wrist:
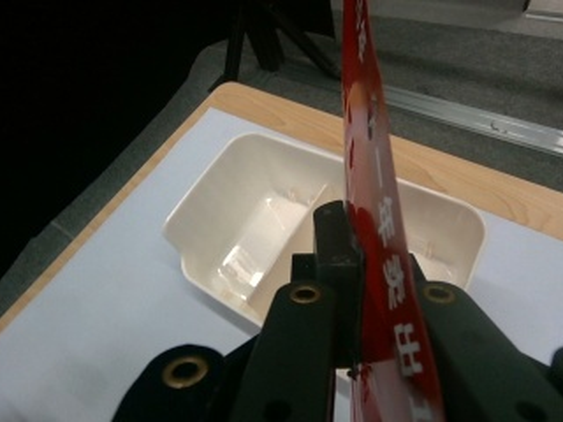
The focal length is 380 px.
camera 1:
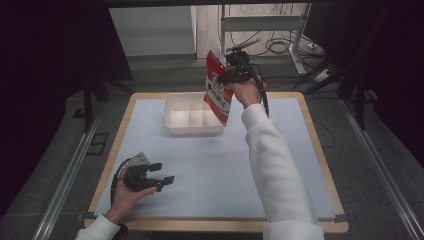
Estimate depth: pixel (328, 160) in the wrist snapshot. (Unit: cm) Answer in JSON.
{"estimate_cm": 32.7}

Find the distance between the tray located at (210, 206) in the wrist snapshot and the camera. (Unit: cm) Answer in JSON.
{"estimate_cm": 37.0}

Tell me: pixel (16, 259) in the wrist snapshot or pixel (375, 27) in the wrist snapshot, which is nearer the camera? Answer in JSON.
{"estimate": "pixel (16, 259) in the wrist snapshot"}

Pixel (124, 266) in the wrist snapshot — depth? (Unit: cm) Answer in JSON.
{"estimate_cm": 44.1}

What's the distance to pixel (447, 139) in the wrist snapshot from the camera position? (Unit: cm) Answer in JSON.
{"estimate_cm": 120.4}

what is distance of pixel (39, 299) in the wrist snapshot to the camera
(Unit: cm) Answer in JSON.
{"estimate_cm": 45.3}

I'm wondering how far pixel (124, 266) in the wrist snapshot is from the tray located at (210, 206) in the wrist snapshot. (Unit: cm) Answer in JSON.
{"estimate_cm": 14.5}

